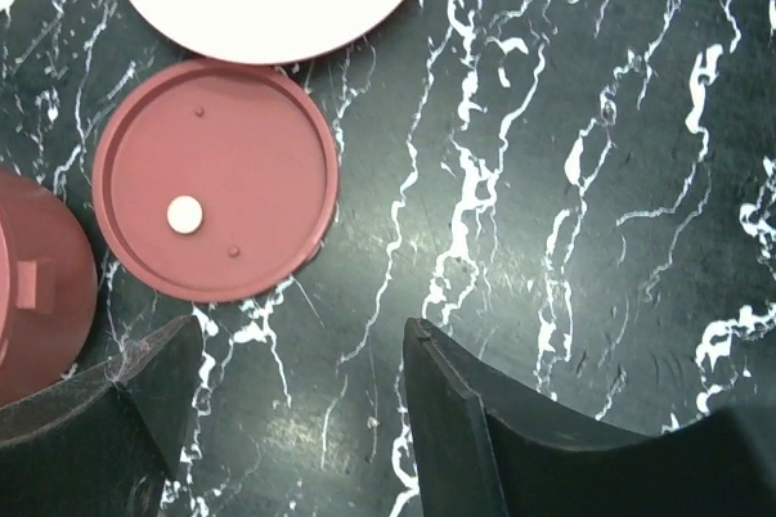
Query: how far till the fingertips are even with the lid near (x=218, y=152)
Answer in inches. No need to be exact. Tell me briefly.
Result: Around 7 inches to go.
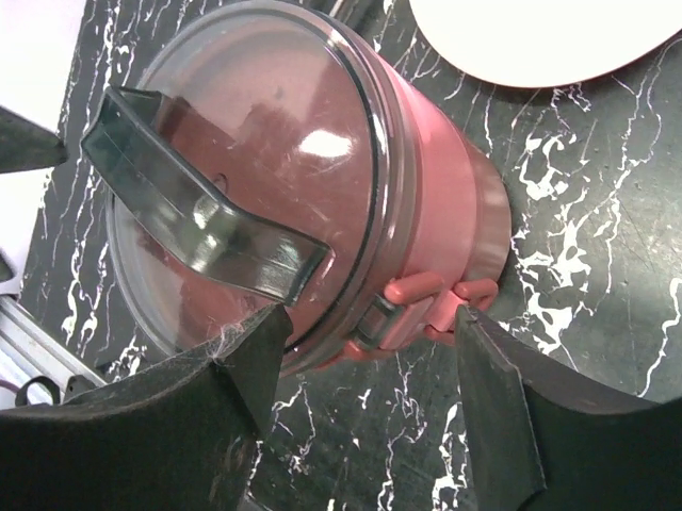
Query: how far till the fingertips are even with the top lid near (x=231, y=149)
Answer in inches. No need to be exact. Tell me briefly.
Result: Around 2 inches to go.
